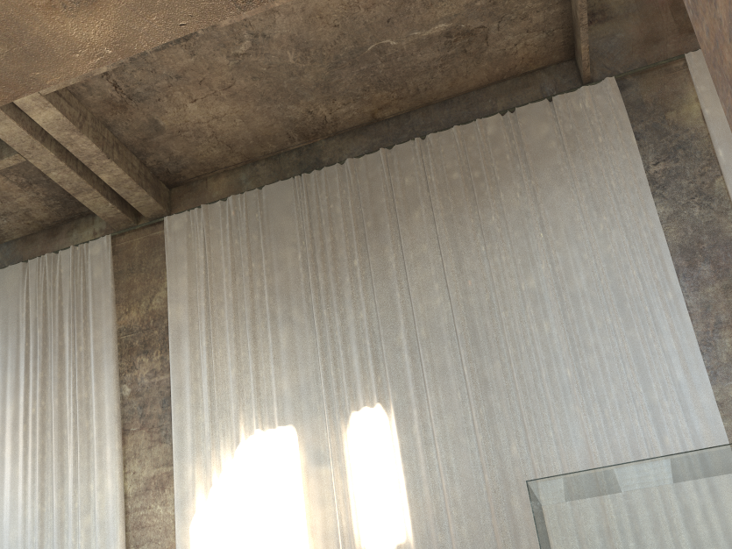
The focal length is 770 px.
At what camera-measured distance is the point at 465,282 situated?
37.5ft

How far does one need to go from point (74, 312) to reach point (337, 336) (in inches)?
198

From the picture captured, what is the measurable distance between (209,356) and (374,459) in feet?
10.8

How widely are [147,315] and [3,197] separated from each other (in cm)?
339

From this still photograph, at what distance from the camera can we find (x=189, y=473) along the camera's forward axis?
1146 centimetres

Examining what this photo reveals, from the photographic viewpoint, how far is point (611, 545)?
56209 millimetres

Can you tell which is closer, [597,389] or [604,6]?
[597,389]

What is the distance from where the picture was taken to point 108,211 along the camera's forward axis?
1350 centimetres

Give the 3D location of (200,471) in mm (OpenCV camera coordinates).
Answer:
(-2540, 3005, 11469)

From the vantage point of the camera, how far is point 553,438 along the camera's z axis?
10.2m

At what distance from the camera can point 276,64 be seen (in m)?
11.8

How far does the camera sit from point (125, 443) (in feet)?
40.1

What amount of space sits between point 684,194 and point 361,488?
6.11 meters

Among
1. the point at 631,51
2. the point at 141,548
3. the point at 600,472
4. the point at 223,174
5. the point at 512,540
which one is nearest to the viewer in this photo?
the point at 512,540

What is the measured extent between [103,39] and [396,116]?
9823 mm

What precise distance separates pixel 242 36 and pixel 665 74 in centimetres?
624

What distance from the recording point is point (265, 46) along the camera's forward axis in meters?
11.5

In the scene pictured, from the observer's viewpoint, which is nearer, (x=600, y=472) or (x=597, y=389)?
(x=597, y=389)

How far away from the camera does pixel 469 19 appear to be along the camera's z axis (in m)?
11.6

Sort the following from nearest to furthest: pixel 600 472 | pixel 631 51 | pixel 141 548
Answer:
pixel 141 548, pixel 631 51, pixel 600 472

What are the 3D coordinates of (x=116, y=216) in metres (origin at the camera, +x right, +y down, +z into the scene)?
(-4.41, -1.02, 13.65)

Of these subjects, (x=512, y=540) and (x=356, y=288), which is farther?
(x=356, y=288)

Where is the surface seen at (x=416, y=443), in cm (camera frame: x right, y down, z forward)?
(72, 236, 1064)
